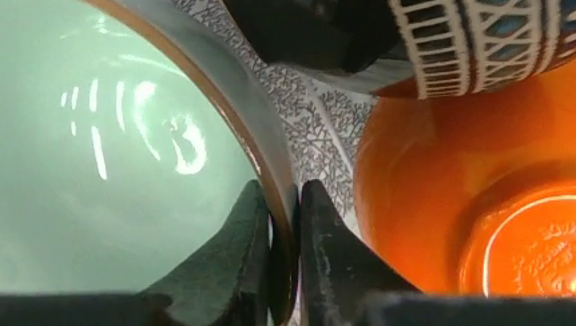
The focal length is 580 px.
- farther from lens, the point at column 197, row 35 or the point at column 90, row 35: the point at column 90, row 35
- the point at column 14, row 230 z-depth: 18cm
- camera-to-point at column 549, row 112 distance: 14cm
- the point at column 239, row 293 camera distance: 8cm
